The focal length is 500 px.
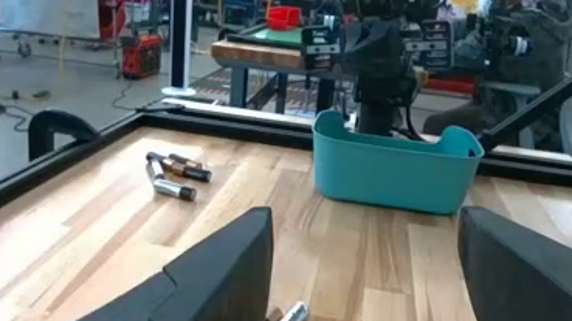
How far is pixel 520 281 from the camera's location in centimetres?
7.8

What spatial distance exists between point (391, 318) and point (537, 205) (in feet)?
1.165

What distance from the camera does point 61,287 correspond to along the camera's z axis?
1.333 feet

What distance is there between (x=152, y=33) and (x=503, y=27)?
4.162 m

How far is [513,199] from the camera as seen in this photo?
660 mm

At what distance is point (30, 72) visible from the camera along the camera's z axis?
466.4 centimetres

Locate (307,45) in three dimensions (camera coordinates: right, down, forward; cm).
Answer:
(2.8, -14.1, 61.5)

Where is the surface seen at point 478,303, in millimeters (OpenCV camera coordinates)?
(37, 27, 94)

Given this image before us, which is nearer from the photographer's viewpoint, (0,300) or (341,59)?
(0,300)

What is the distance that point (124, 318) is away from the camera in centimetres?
6.3

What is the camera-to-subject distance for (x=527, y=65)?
5.309 ft

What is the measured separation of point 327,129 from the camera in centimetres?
65.9

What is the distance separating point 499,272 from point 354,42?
0.480 metres

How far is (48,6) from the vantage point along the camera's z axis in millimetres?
4499

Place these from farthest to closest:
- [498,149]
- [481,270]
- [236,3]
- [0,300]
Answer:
[236,3], [498,149], [0,300], [481,270]

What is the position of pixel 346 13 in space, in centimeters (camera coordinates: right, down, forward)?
(7.4, -17.7, 59.4)

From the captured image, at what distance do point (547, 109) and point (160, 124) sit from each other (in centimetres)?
58.4

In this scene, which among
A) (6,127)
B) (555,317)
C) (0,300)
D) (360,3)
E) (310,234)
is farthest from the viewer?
(6,127)

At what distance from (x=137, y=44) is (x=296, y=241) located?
4.630 meters

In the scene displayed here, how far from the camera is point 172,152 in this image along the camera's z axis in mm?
713

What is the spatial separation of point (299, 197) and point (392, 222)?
0.378 feet

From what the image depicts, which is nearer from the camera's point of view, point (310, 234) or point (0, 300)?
point (0, 300)
